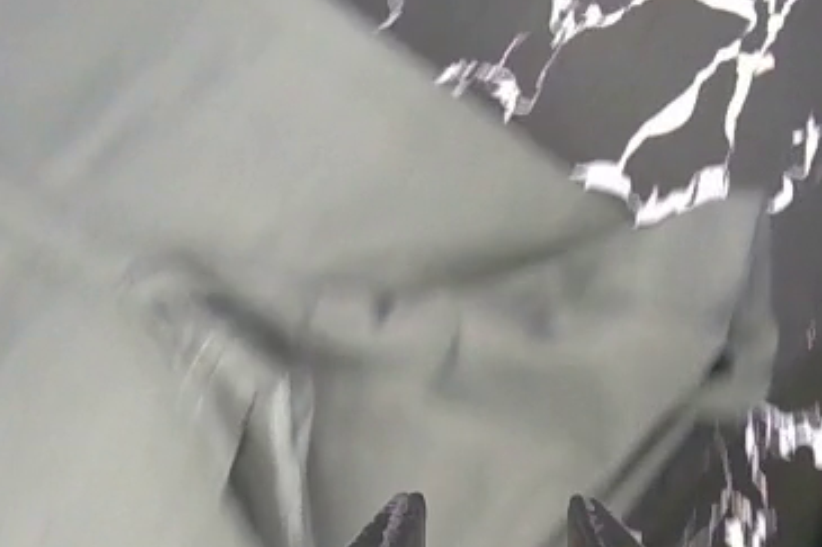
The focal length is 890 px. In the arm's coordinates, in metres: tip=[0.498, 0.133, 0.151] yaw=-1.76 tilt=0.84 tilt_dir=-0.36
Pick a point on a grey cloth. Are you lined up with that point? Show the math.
Grey cloth: at (158, 273)
Going straight down, the gripper lands at: (418, 441)
Offset right in the image ≈ -0.079 m
Offset up in the image ≈ 0.053 m
Image right, in the arm's axes = (cos(yaw), sin(yaw)) = (cos(-1.76), sin(-1.76)) = (-0.188, -0.982)
Image up, in the arm's axes = (-sin(yaw), cos(yaw)) = (0.982, -0.188)
Move = offset right × image right + offset up × image up = -0.079 × (-0.188, -0.982) + 0.053 × (0.982, -0.188) = (0.067, 0.068) m
New position = tip + move = (0.498, 0.133) + (0.067, 0.068) = (0.565, 0.201) m
Length of the move = √(0.067² + 0.068²) = 0.095 m
Lined up (within 0.02 m)? 0.095 ≥ 0.02, so no
